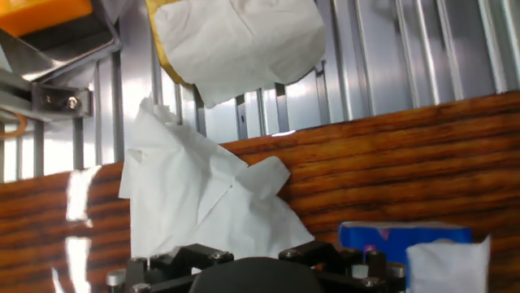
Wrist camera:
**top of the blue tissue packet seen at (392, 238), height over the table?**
It reaches 4.7 cm.

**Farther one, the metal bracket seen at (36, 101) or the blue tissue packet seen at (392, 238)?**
The metal bracket, it's more distant.

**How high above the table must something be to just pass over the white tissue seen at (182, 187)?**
Its top is 4.0 cm up.

